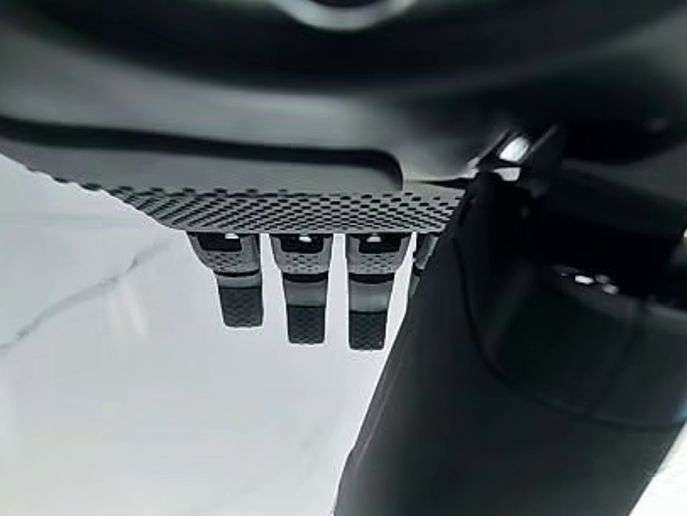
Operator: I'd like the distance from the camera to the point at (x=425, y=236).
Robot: 13.6 cm.
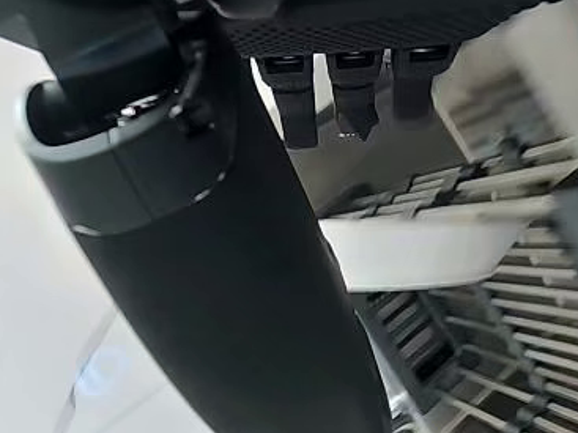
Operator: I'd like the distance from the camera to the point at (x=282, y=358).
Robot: 6.8 cm.
